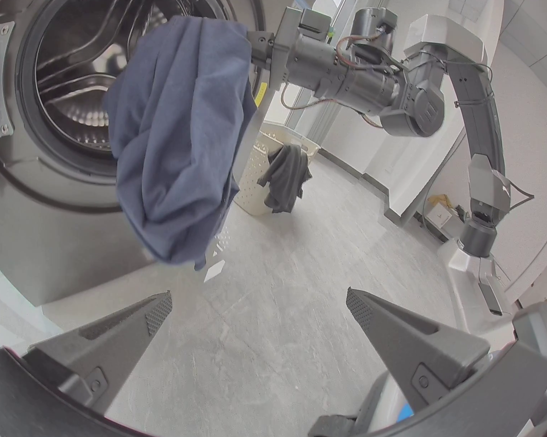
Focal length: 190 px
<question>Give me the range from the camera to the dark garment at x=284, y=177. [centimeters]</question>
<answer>63.7</answer>
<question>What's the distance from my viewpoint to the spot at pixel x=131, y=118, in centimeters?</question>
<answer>13.7</answer>
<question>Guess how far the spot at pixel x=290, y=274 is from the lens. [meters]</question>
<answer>0.663</answer>
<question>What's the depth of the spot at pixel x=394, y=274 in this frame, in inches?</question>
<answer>38.2</answer>
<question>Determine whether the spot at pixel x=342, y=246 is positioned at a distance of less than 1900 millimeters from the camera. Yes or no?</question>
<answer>Yes.</answer>
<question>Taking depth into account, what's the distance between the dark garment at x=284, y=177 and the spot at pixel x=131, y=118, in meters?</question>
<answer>0.533</answer>
